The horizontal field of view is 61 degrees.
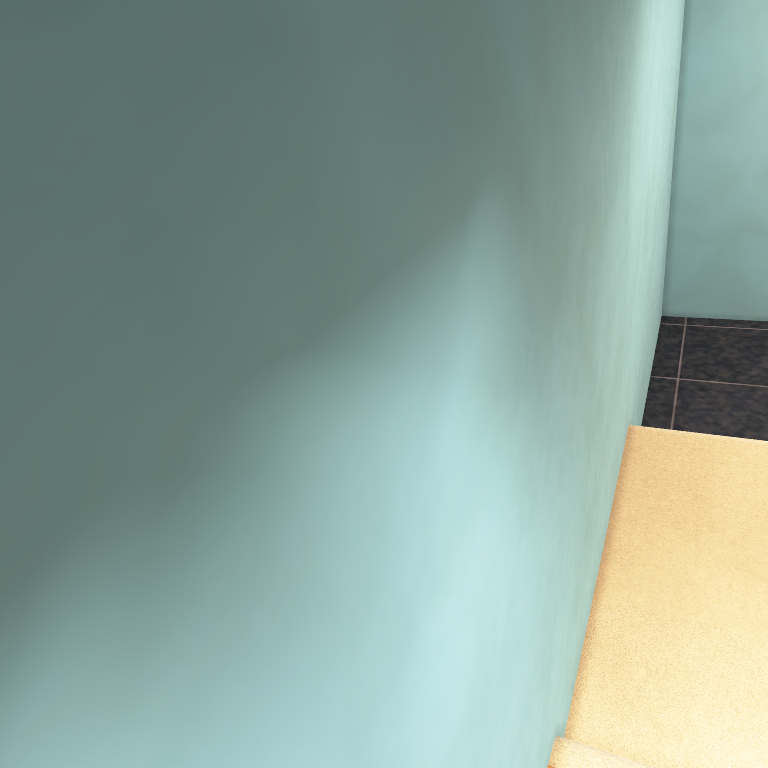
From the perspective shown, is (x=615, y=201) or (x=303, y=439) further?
(x=615, y=201)

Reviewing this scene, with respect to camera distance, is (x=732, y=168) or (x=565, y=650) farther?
(x=732, y=168)

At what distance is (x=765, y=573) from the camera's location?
2.056 meters

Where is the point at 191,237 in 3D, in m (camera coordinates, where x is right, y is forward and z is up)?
(-0.088, 0.298, 0.067)

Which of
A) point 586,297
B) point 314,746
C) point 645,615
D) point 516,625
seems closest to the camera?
point 314,746

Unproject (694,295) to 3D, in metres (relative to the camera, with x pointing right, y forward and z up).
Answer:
(1.980, 4.150, 0.564)

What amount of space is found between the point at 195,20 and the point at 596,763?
5.673 ft

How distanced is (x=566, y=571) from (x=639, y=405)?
1.941 meters

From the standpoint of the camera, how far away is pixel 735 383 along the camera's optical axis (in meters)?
3.638

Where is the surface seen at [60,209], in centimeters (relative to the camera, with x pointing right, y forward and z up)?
(-11.8, 23.7, 6.3)

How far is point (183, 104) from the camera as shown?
0.286 metres

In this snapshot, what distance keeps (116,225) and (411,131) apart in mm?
304

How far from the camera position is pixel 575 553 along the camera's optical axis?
160.5 centimetres

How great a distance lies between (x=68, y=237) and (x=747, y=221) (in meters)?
4.264

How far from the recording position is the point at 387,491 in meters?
0.528

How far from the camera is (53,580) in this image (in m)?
0.250

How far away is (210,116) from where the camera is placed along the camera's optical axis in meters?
0.302

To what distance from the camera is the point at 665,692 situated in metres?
1.813

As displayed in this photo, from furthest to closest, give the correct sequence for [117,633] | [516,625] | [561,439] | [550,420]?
[561,439] > [550,420] > [516,625] > [117,633]

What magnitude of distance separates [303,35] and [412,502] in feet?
1.238

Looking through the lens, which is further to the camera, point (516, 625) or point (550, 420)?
point (550, 420)

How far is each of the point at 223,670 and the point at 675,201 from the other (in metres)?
4.143

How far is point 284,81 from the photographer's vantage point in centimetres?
35.0
